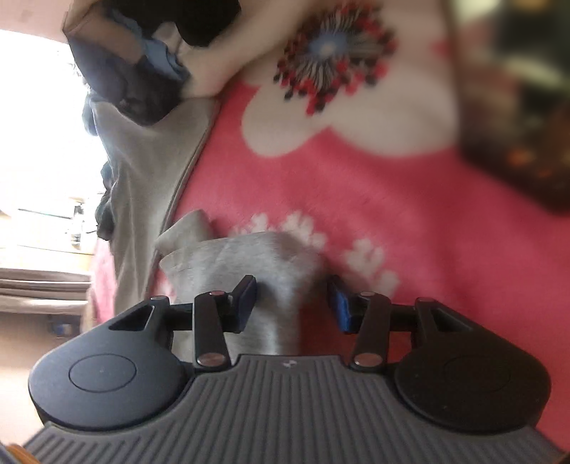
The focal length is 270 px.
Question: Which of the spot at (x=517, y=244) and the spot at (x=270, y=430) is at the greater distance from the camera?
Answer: spot at (x=517, y=244)

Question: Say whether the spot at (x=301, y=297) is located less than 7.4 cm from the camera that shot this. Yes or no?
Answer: no

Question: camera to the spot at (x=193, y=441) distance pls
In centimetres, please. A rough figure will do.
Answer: 4

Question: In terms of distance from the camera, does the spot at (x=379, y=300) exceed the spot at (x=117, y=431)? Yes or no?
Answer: yes

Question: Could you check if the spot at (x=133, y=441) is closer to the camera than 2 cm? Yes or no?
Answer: no

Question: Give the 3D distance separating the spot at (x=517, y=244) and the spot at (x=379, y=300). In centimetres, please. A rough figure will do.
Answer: 9

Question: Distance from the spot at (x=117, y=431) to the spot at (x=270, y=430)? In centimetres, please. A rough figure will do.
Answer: 3

